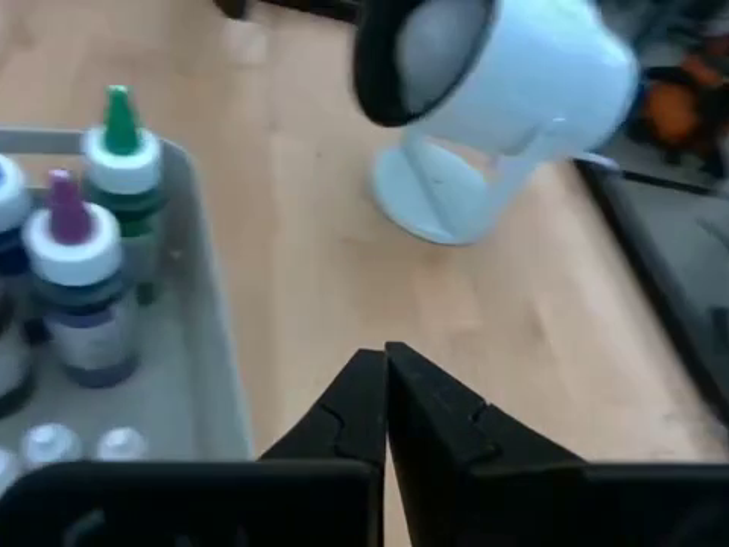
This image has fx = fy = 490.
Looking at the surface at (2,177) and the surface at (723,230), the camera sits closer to the surface at (2,177).
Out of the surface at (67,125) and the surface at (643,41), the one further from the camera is the surface at (643,41).
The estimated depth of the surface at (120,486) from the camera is 0.03 m.
